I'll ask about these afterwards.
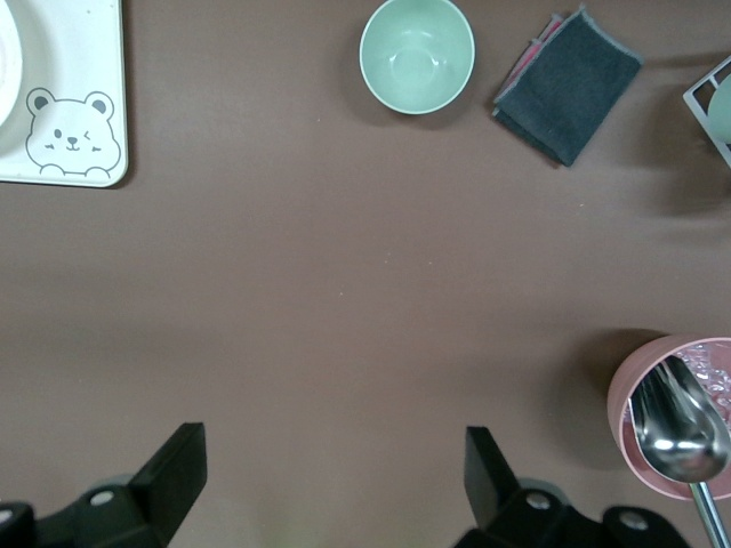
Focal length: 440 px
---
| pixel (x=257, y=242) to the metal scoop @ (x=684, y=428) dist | 553 mm |
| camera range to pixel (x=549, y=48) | 478 mm |
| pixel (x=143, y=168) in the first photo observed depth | 535 mm |
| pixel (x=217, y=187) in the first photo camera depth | 537 mm |
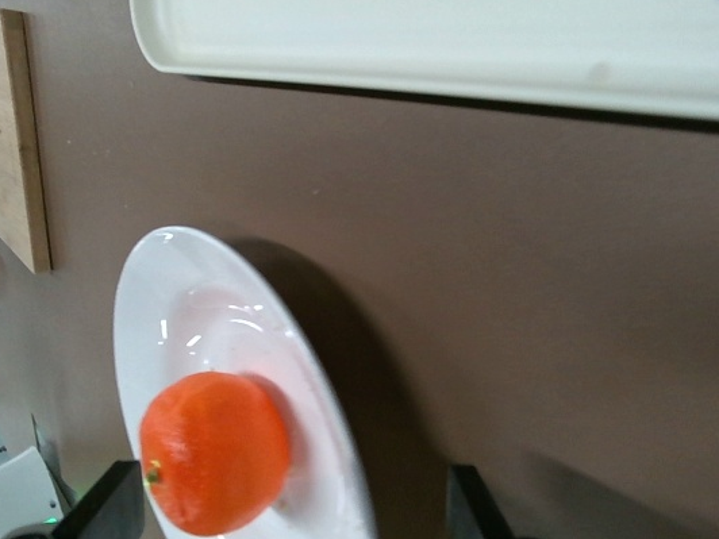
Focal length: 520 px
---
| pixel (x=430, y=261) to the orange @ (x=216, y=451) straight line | 120 mm |
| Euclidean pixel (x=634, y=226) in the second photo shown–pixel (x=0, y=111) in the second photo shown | 556 mm |
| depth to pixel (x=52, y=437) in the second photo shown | 672 mm |
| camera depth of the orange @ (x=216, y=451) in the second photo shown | 212 mm |
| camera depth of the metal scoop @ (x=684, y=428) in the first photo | 510 mm |
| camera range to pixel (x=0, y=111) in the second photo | 482 mm |
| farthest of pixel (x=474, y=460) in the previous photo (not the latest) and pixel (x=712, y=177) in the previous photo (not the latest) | Pixel (x=712, y=177) in the previous photo (not the latest) |
